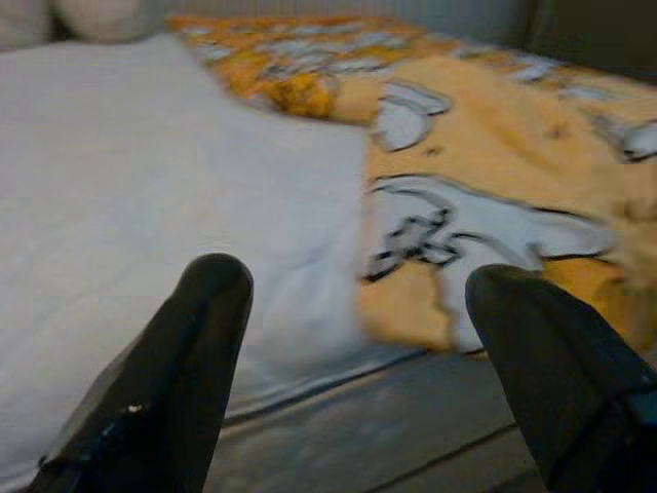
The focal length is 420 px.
**Question:** What is the distance between the spot at pixel x=161, y=183 and the spot at pixel x=222, y=464, measured point to point?
A) 30.2 centimeters
B) 88.8 centimeters
C) 17.7 centimeters
D) 51.8 centimeters
**Answer:** A

**Question:** How far back from the lens is the spot at pixel x=222, y=464?
A) 17.1 centimeters
B) 24.6 centimeters
C) 35.5 centimeters
D) 51.2 centimeters
**Answer:** C

**Question:** Guess how far the spot at pixel x=161, y=183 is from the lens.
A) 47.6 centimeters
B) 87.3 centimeters
**Answer:** A

